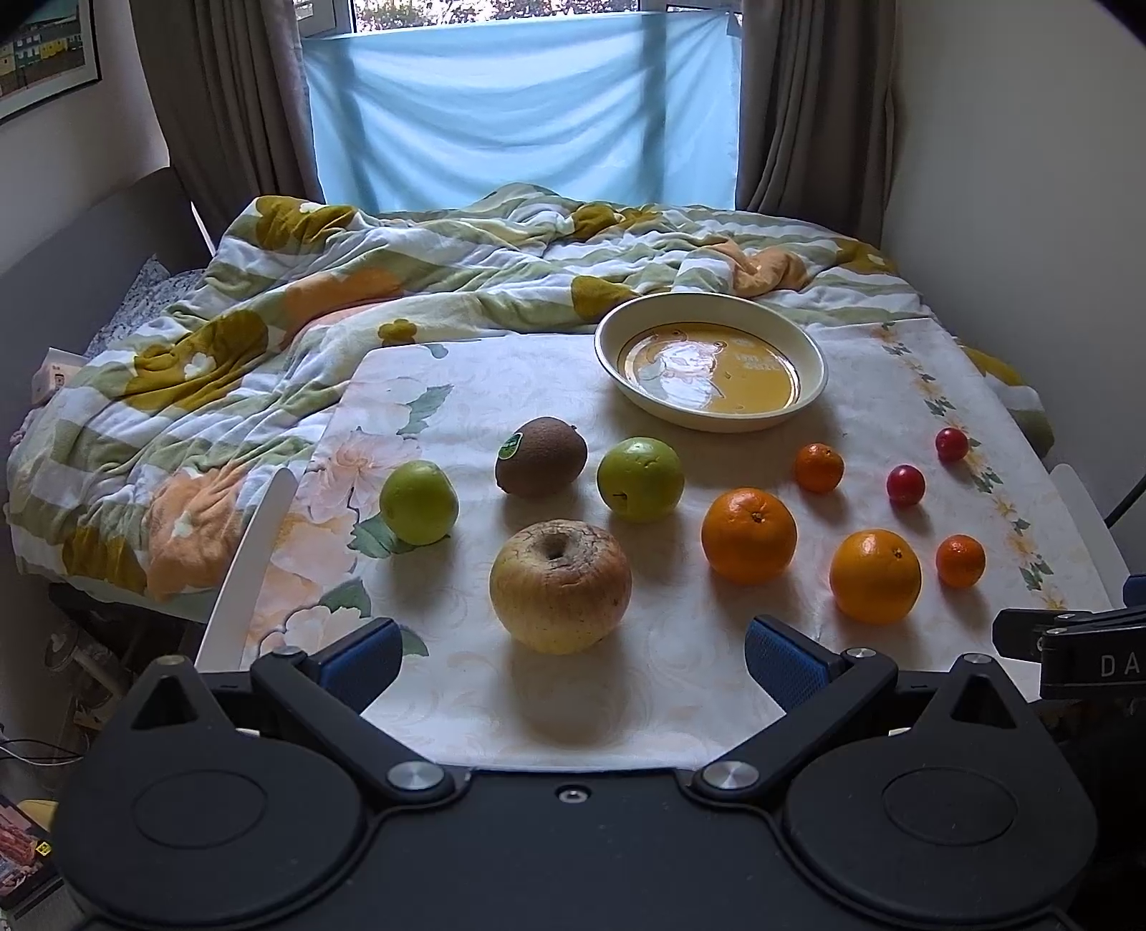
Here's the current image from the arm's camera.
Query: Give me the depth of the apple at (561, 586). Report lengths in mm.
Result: Approximately 242 mm.
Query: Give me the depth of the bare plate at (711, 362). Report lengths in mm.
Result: Approximately 448 mm.
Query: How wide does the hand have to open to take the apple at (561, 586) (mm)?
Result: Approximately 69 mm.
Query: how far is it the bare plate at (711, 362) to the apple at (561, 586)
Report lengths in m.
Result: Just about 0.29 m.
